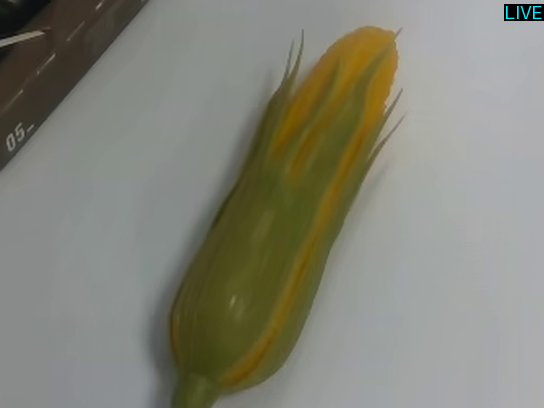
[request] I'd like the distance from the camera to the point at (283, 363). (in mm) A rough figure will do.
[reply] 346 mm
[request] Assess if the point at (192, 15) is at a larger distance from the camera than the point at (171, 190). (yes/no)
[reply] yes
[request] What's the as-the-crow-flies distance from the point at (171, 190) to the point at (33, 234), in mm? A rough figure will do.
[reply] 71 mm
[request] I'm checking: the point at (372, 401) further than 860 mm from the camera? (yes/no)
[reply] no
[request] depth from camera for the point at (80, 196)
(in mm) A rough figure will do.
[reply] 412 mm
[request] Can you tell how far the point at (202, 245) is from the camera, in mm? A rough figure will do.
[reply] 360 mm
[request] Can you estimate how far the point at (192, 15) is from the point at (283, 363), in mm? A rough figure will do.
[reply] 239 mm
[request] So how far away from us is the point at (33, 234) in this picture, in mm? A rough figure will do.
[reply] 397 mm
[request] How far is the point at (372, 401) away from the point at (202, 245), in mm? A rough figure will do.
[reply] 99 mm
